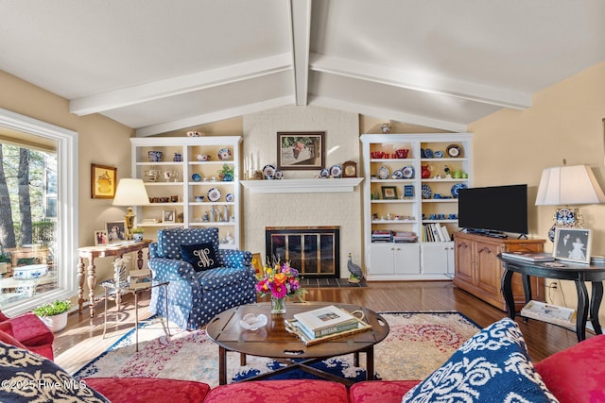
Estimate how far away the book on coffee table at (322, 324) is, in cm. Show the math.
Edge pixels: (300, 329), (353, 315)
True size ≈ 33.4 cm
Apparent size = √((353 − 300)² + (329 − 315)²) = 55 px
Focal length ≈ 290 px
Depth = focal length × true size / apparent size = 290 × 33.4 / 55 = 176.1 cm
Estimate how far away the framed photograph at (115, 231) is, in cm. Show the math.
Edge pixels: (115, 221), (115, 242)
True size ≈ 28.2 cm
Apparent size = 242 − 221 = 21 px
Depth = focal length × true size / apparent size = 290 × 28.2 / 21 = 389.4 cm
